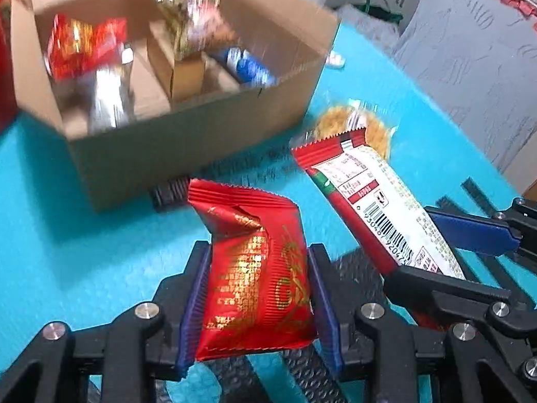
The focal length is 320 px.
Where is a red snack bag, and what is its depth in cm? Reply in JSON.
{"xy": [258, 309], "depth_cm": 9.1}
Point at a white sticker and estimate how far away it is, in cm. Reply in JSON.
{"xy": [387, 207], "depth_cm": 12.7}
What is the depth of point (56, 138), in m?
0.27
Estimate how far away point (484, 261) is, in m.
0.25
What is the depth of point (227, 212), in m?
0.11
